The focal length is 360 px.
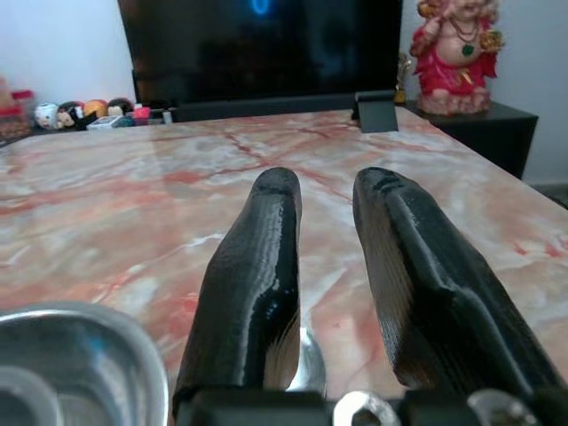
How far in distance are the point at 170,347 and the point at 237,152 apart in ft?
1.292

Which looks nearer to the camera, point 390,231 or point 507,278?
point 390,231

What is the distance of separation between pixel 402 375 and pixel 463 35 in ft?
4.956

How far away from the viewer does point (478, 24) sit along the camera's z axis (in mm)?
1295

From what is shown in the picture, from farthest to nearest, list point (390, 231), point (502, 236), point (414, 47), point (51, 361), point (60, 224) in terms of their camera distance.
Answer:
point (414, 47) > point (60, 224) > point (502, 236) > point (51, 361) > point (390, 231)

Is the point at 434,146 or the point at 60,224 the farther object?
the point at 434,146

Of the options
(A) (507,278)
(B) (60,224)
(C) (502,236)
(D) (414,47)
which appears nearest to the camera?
(A) (507,278)

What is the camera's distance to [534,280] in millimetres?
259

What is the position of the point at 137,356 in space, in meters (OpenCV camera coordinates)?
(-0.067, 0.070, 0.165)

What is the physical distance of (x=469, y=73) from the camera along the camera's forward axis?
4.412ft

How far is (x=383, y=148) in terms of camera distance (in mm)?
545

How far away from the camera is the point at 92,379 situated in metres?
0.173

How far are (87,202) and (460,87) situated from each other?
4.432ft

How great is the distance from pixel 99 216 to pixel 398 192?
399 millimetres

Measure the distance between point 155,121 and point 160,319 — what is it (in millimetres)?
1280

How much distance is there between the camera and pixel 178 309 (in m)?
0.256

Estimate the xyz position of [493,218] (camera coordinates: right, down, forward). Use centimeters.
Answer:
(20.3, 1.3, 34.0)

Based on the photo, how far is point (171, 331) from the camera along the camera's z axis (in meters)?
0.237

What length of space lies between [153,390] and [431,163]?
436 mm

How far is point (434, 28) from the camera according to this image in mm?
1291

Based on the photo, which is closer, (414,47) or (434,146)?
(434,146)

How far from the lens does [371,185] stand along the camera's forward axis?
0.086 meters

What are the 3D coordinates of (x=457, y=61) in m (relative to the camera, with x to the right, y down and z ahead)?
(0.651, -0.532, 1.314)
